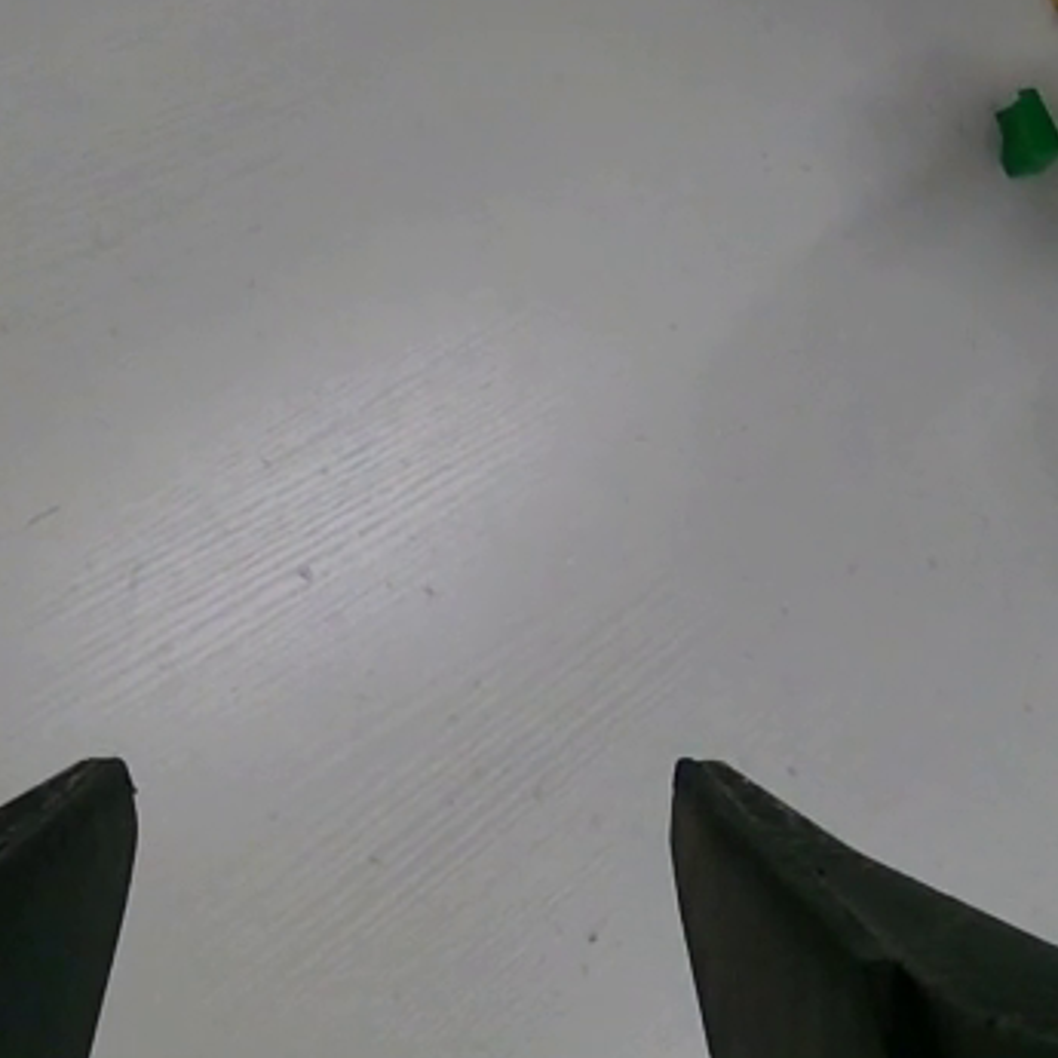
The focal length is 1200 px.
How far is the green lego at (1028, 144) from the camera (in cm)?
51.9
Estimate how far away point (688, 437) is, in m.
0.437
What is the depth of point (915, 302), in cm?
48.1
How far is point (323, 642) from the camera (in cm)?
38.3
